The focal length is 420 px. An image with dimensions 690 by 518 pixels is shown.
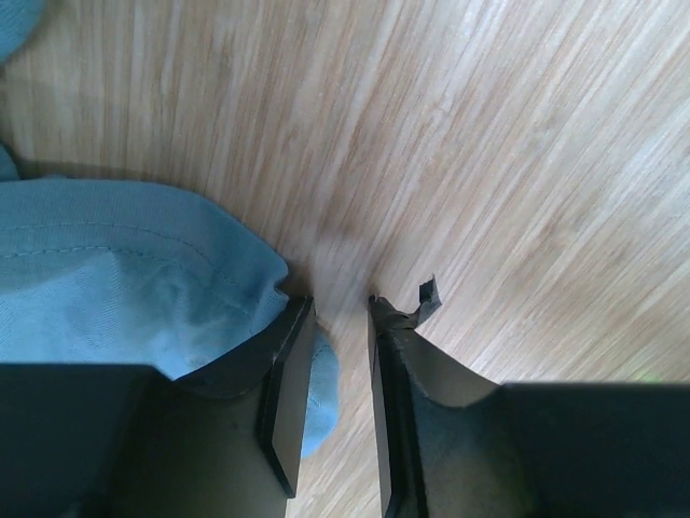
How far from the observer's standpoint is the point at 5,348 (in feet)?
0.41

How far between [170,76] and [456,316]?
120 millimetres

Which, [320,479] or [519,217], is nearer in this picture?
[519,217]

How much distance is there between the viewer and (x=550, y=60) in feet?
0.34

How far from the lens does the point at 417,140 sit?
4.56 inches

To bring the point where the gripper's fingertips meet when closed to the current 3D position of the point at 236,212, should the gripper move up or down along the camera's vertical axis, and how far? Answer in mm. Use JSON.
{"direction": "up", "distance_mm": 32}

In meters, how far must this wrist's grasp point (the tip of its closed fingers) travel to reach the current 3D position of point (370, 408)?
0.07

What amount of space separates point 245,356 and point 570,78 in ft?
0.34

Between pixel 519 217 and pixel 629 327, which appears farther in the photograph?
pixel 629 327

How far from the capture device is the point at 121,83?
0.344ft

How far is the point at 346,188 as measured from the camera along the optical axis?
0.12 meters

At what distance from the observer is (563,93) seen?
0.11 metres

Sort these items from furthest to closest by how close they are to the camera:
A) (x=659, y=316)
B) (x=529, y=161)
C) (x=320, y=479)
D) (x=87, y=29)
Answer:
(x=320, y=479)
(x=659, y=316)
(x=529, y=161)
(x=87, y=29)

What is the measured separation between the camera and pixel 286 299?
0.14 metres

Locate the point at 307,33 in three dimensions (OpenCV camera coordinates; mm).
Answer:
(-9, -53, 99)

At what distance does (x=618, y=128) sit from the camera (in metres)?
0.12

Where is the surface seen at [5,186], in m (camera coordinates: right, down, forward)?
(-0.089, -0.019, 0.109)

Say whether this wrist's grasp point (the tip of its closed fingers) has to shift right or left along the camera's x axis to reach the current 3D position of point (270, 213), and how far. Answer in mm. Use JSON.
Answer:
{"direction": "left", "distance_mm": 20}

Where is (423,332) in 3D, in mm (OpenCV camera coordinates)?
(29, 29, 163)

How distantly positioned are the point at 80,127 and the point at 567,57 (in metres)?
0.13

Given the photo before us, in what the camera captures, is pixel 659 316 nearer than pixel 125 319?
No

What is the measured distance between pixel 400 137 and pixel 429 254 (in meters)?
0.04

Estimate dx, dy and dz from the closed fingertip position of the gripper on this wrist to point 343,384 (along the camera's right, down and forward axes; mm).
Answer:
(1, 36, 31)

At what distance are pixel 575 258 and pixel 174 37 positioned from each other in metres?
0.14

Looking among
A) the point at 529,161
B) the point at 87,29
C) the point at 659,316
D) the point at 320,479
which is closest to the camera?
the point at 87,29

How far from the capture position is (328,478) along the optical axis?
229mm
